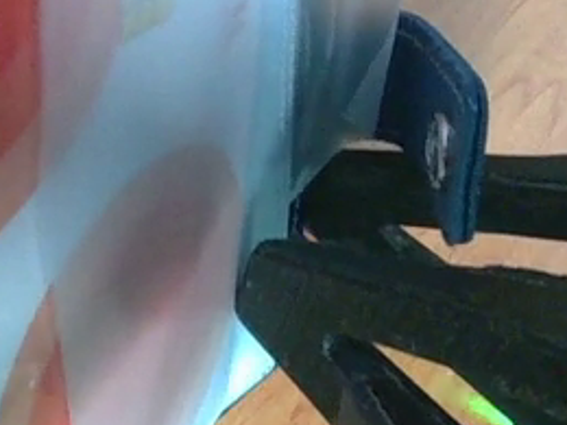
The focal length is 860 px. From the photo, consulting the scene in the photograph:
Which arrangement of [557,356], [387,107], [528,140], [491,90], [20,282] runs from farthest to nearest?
[528,140] → [491,90] → [387,107] → [557,356] → [20,282]

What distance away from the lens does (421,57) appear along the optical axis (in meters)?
0.121

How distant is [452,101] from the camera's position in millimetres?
113

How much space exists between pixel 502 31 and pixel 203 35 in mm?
129

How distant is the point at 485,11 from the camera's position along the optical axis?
19.0cm

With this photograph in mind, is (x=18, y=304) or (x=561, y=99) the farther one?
(x=561, y=99)

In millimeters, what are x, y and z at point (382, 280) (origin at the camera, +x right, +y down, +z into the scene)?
(12, 8, 113)

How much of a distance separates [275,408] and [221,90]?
92 mm

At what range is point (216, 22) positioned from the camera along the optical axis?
90 millimetres

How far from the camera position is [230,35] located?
0.094 metres

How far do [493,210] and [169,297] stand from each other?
0.057 m

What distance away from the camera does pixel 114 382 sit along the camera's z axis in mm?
96

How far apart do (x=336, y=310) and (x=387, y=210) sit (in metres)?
0.028

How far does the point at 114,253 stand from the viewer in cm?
8.7

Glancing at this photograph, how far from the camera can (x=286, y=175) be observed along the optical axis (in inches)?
4.86

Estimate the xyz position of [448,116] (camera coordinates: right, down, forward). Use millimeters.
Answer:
(21, -13, 115)

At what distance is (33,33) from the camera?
6.5 centimetres

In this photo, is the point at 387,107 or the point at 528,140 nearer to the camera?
the point at 387,107

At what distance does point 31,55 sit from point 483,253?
0.692 feet

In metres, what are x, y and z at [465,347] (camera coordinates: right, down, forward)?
(0.021, 0.016, 0.109)

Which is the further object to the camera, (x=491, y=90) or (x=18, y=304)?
(x=491, y=90)

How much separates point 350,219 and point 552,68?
12.1cm

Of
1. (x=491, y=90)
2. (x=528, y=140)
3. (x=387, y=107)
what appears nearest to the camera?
(x=387, y=107)
